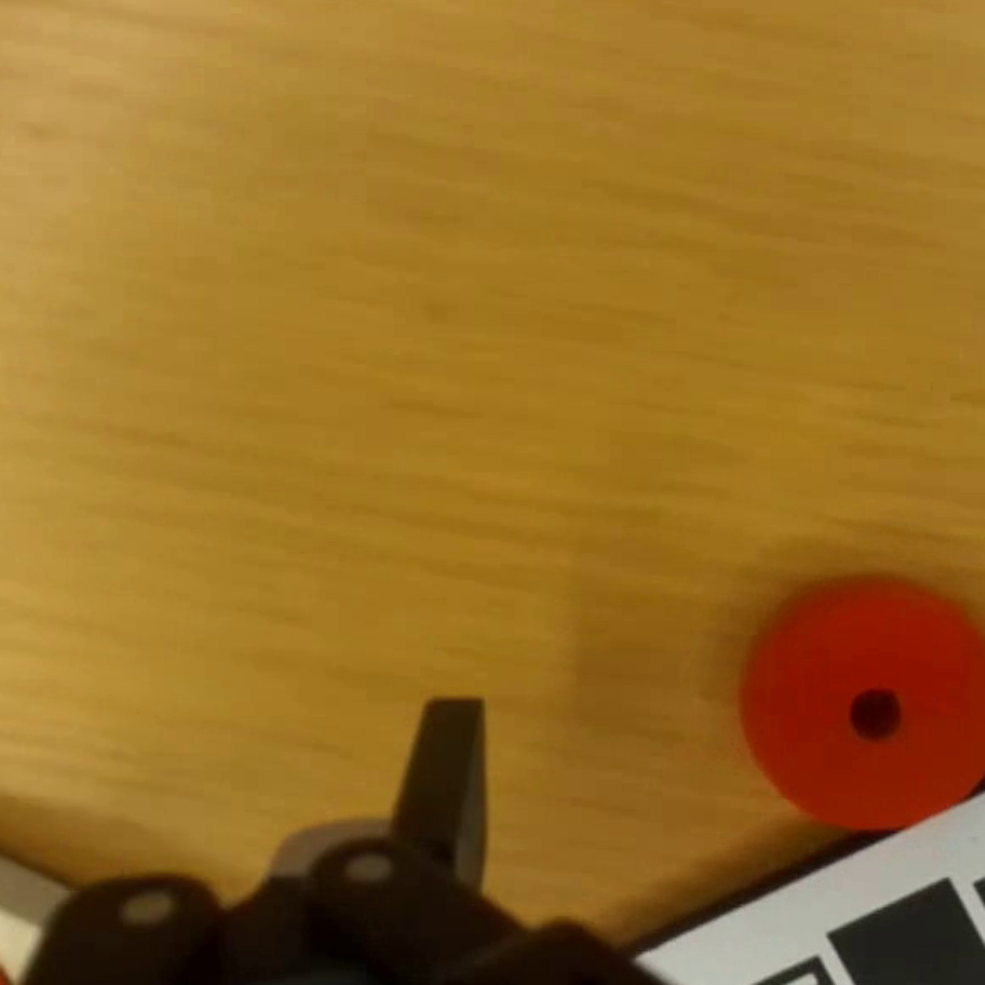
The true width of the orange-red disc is 0.04 metres.
